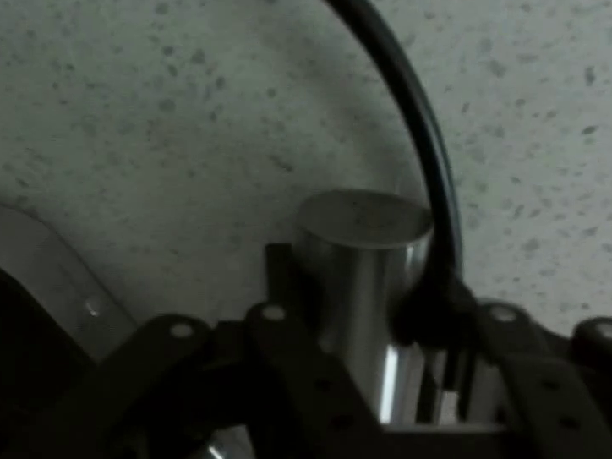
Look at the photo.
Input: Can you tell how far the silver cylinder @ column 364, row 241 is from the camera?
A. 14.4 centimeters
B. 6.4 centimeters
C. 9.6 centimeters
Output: A
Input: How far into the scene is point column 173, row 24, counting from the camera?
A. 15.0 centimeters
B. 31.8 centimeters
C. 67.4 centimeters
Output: A
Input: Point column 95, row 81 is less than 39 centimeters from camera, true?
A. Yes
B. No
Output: A
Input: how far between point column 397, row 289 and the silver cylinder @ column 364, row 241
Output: 1.5 centimeters
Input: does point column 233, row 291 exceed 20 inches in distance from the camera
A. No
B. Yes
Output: A
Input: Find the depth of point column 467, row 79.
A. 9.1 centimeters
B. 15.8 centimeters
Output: B
